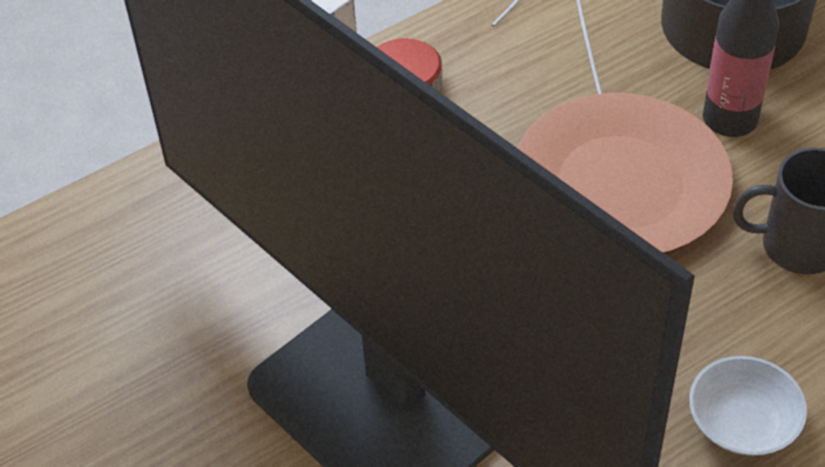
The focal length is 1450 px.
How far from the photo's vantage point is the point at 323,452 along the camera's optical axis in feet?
4.285

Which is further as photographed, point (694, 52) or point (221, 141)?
point (694, 52)

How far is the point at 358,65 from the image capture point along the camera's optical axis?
99.2cm

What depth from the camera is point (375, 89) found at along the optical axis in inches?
39.09

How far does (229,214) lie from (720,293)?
0.482 meters

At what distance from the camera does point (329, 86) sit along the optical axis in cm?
104.3

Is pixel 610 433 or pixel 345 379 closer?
pixel 610 433

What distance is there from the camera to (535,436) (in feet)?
3.680

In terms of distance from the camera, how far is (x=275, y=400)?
1.343 meters

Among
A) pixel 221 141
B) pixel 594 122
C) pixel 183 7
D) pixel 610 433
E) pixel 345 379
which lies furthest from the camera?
pixel 594 122

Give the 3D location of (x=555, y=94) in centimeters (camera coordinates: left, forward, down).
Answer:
(-15.7, 159.3, -15.2)

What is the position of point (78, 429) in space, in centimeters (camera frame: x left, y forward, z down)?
(31.0, 134.3, 18.2)

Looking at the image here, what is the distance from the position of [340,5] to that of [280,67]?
0.388 m

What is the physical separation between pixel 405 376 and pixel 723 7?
0.554 m

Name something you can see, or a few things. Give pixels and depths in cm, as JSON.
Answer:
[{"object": "mug", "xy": [790, 216], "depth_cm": 137.6}, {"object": "bowl", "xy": [747, 405], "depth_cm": 132.9}]

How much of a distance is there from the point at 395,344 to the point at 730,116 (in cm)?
50.3

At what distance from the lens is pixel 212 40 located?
1.153 metres

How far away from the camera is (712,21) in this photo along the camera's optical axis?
1.555 meters
